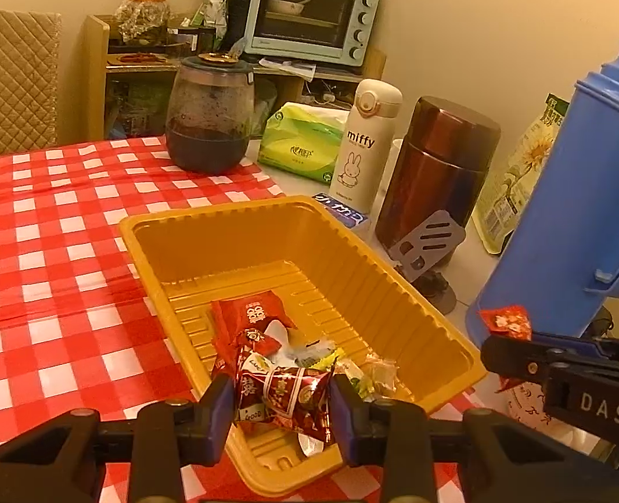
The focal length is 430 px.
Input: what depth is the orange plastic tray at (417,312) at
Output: around 36.0 centimetres
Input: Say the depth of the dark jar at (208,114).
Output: around 55.6 centimetres
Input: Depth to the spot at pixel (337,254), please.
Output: around 43.0 centimetres
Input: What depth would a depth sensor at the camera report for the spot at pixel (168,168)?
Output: around 60.3 centimetres
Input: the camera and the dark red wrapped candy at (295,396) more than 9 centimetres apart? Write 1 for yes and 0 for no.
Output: 1
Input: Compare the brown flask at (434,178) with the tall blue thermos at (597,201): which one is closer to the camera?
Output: the tall blue thermos
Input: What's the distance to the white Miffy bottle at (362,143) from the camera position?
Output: around 55.6 centimetres
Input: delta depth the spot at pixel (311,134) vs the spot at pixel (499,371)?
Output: around 46.7 centimetres
